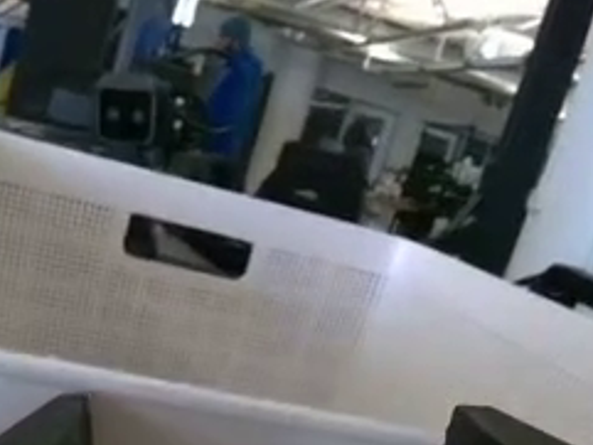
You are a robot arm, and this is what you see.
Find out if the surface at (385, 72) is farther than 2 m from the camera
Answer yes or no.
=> yes
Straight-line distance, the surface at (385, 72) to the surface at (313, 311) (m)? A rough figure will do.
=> roughly 4.7 m
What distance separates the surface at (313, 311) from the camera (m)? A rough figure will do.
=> roughly 0.4 m
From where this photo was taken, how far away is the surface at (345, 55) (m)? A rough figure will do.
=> roughly 5.0 m
